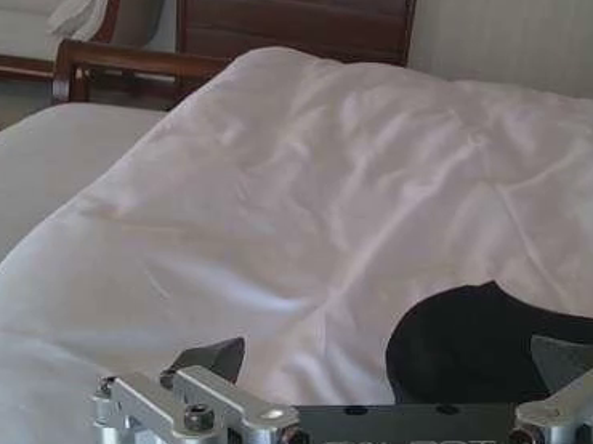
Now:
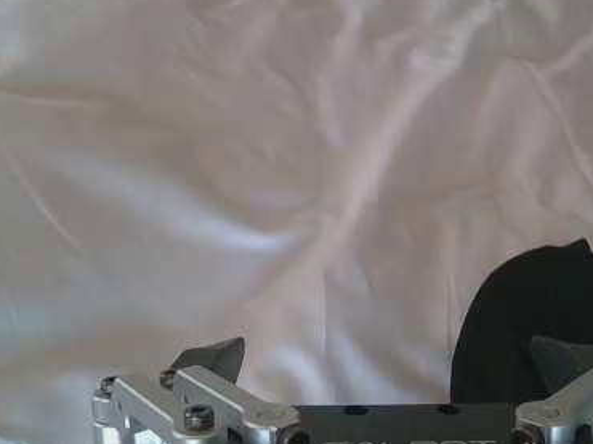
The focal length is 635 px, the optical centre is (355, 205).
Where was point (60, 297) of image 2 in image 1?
[165, 328]
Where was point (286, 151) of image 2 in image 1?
[305, 253]
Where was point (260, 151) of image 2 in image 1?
[287, 254]
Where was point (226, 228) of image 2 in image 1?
[264, 297]
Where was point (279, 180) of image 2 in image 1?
[300, 270]
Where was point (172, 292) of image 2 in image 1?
[229, 330]
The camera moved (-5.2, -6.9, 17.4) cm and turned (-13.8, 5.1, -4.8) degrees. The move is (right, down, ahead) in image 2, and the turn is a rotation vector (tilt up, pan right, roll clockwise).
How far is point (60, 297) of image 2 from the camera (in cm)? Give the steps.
Same point in image 1: (165, 328)
Lens distortion: small
With the camera's turn undone = (165, 328) rotated by (13.8, -5.1, 4.8) degrees = (101, 156)
Parallax in y = 156 - 297 = -141 px
Pixels from centre = 156 - 205 = -49 px
Depth = (focal length · move down - pixels from centre · move ahead) / parallax = (635 · (-6.9) - (-49) · 17.4) / (-141) = (-4381.5 - (-852.6)) / (-141) = -3528.9 / (-141) = 25.0 cm
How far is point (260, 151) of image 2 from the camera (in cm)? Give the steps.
Same point in image 1: (287, 254)
Lens distortion: small
With the camera's turn undone = (287, 254) rotated by (13.8, -5.1, 4.8) degrees = (230, 91)
Parallax in y = 91 - 151 = -60 px
Pixels from centre = 91 - 205 = -114 px
Depth = (focal length · move down - pixels from centre · move ahead) / parallax = (635 · (-6.9) - (-114) · 17.4) / (-60) = (-4381.5 - (-1983.6)) / (-60) = -2397.9 / (-60) = 40.0 cm
